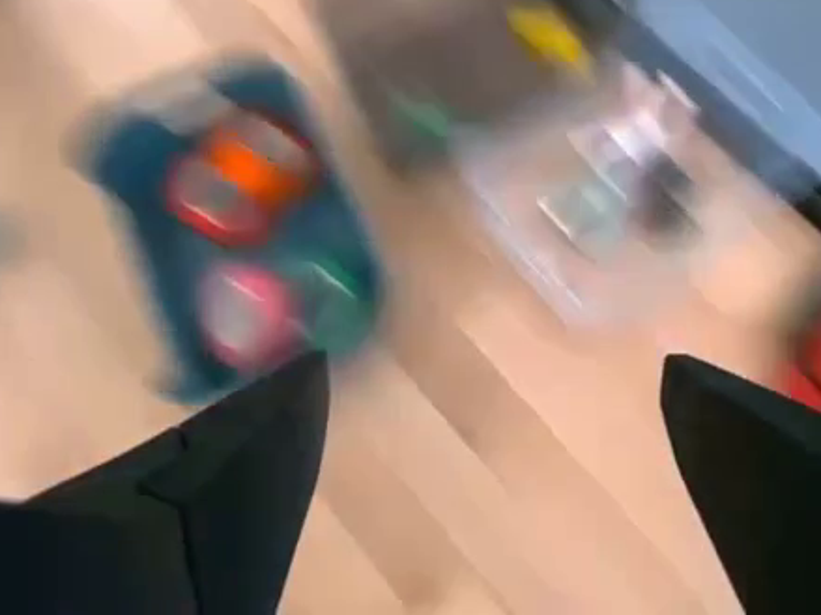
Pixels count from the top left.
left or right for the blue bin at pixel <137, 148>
left
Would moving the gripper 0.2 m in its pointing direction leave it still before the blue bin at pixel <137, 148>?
Yes.
